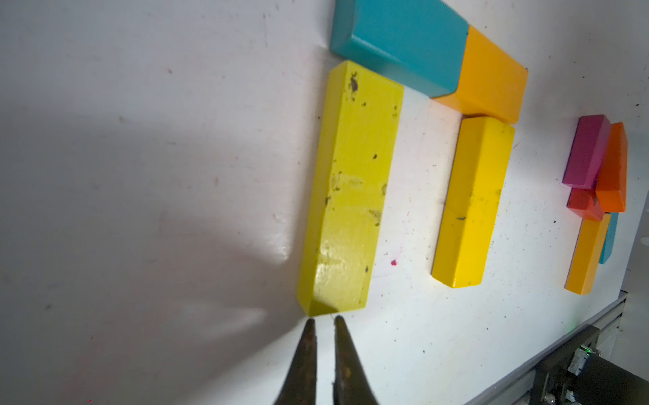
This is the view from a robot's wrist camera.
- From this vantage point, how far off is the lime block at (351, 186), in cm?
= 8.5
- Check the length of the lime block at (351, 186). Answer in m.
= 0.087
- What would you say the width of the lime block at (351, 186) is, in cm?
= 3.0
